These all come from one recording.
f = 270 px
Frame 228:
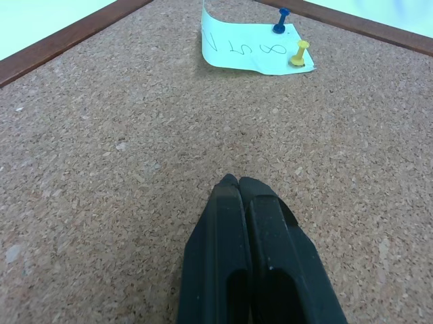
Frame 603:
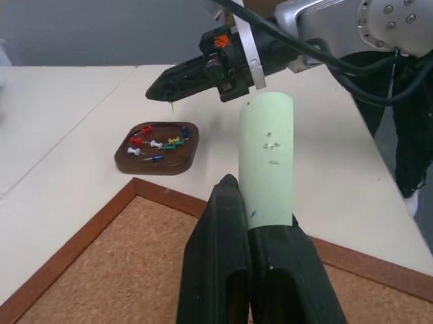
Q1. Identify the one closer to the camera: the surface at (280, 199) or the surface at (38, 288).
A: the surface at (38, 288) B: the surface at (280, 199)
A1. B

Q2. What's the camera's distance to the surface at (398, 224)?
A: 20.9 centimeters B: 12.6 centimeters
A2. A

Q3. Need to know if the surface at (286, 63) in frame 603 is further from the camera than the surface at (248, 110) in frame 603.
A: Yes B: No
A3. A

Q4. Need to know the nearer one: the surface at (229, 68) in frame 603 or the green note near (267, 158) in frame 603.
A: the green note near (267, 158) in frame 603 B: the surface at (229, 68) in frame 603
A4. A

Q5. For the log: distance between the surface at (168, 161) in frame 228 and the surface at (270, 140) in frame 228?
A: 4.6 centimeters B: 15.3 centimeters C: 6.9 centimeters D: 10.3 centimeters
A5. A

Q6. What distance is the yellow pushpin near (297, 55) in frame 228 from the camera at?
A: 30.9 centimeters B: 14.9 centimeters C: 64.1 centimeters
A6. B

